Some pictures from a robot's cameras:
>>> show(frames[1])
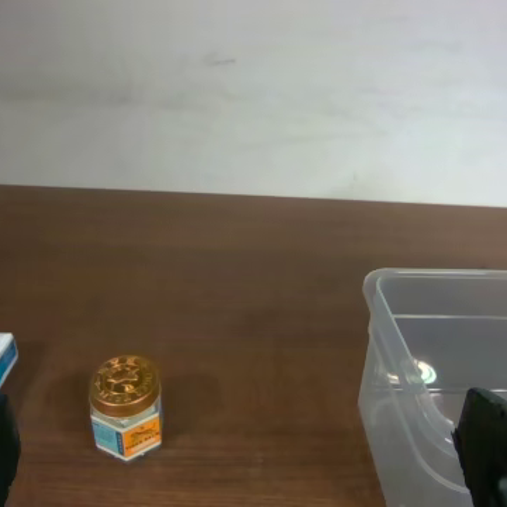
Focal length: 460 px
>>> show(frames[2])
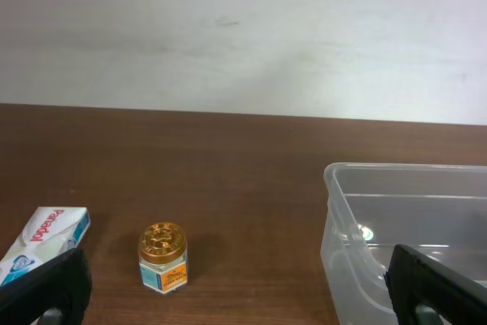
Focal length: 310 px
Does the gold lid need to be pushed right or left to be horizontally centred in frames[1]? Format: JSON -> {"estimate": "right"}
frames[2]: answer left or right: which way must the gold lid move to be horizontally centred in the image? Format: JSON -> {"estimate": "right"}
